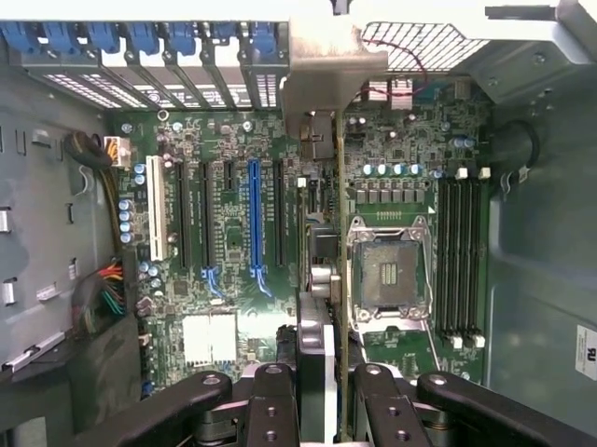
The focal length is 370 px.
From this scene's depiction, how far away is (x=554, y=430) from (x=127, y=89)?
276 mm

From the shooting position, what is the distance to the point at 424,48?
22.5 centimetres

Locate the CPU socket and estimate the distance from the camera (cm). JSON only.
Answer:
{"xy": [391, 271], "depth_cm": 32.4}

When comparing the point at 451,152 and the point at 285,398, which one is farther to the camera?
the point at 451,152

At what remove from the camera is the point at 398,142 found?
0.316 metres

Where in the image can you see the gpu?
[339,215]

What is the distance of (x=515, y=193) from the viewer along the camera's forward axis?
0.292 m

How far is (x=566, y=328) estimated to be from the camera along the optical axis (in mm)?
236

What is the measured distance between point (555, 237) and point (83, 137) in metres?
0.327

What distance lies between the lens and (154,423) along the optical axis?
8.0 centimetres

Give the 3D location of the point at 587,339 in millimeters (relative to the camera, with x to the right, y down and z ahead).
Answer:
(174, 67, 218)

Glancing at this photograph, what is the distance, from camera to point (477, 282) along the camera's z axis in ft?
1.073

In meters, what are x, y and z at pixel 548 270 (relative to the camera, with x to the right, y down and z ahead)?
(0.174, 0.030, 0.253)

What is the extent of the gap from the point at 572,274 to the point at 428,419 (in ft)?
0.637

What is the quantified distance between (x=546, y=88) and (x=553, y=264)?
0.380 feet

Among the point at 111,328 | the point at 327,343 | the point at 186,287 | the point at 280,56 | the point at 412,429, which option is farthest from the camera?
the point at 186,287

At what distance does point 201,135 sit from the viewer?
1.010 ft

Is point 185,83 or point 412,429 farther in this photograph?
point 185,83

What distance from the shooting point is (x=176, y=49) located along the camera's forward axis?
0.628 feet
